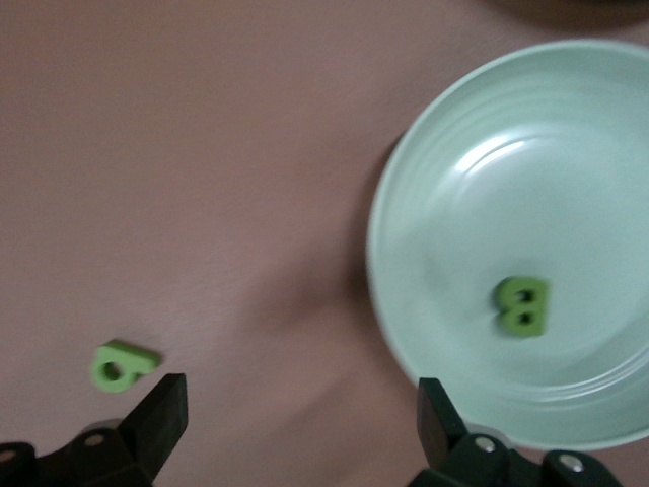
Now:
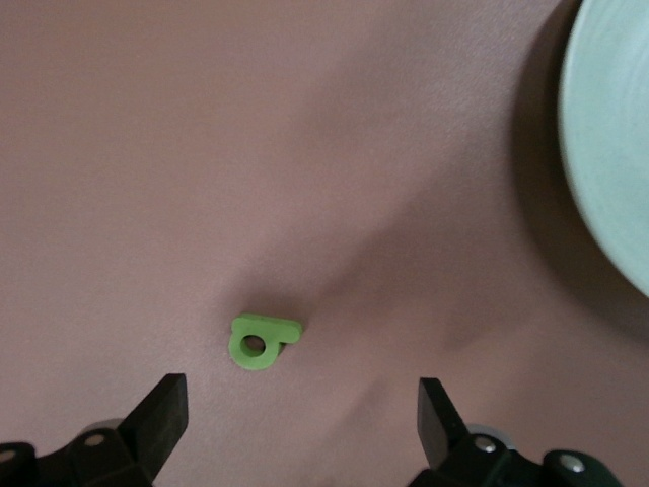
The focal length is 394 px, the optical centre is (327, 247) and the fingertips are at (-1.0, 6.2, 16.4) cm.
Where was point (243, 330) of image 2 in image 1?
[106, 357]
